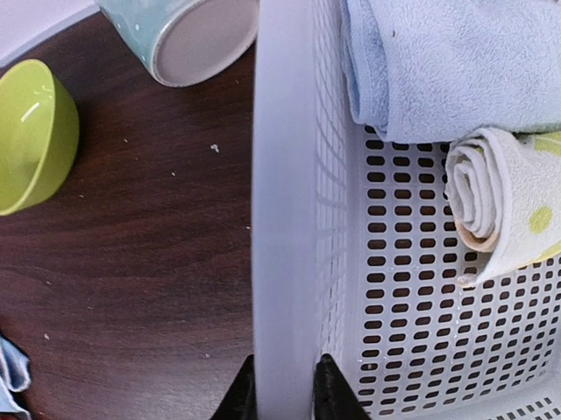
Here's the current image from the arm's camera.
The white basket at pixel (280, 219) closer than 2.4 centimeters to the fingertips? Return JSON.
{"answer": false}
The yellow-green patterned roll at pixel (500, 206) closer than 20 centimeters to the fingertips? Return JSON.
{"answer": true}
